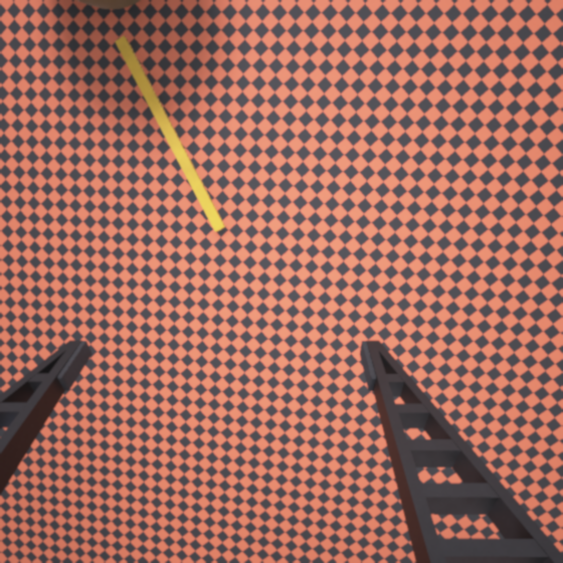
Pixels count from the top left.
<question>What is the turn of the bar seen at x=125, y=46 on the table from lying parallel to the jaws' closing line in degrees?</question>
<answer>63</answer>
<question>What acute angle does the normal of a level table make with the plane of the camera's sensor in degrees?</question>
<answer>81</answer>
